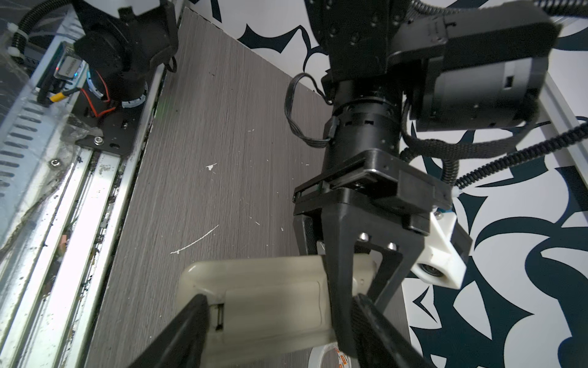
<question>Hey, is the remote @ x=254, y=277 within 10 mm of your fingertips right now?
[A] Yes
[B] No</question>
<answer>B</answer>
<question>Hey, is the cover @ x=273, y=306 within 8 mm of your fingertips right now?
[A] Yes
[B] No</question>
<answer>B</answer>
